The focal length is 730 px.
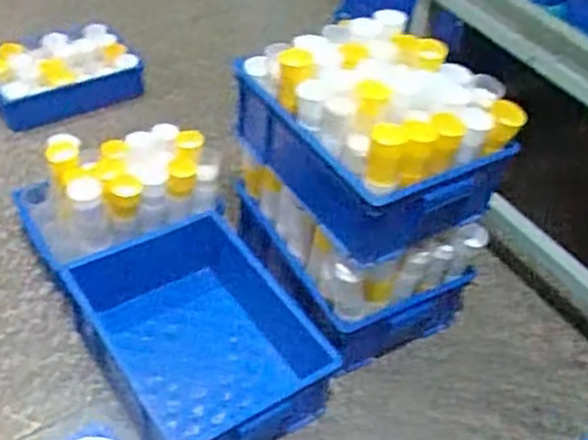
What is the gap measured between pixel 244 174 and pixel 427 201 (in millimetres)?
466

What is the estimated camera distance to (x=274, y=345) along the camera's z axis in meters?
1.458

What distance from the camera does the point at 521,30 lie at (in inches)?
58.00

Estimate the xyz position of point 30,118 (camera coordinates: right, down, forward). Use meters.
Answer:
(-0.673, -0.259, 1.900)

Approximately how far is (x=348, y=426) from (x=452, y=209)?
463 mm

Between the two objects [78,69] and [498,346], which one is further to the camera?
[78,69]

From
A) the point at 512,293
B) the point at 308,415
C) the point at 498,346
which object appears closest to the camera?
the point at 308,415

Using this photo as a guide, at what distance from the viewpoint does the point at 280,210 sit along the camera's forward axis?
4.969 ft

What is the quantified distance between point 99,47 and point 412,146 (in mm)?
1145

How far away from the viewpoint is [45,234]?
1530mm

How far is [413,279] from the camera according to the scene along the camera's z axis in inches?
53.22

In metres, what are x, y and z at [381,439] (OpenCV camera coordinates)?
(0.165, 0.413, 1.372)

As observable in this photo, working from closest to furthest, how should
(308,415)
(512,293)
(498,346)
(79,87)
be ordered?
(308,415) < (498,346) < (512,293) < (79,87)

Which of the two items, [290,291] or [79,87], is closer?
[290,291]

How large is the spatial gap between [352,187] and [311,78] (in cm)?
20.0

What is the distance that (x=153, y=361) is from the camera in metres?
1.416

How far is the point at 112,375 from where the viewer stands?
4.593ft

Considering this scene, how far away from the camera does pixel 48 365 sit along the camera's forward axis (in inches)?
54.84

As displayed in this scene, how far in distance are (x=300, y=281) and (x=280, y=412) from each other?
26.3cm

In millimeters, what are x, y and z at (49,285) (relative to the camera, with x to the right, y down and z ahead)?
(-492, 132, 1499)

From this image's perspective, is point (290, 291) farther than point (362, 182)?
Yes

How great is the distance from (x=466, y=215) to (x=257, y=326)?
0.476 metres

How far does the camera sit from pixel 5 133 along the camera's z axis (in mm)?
1819
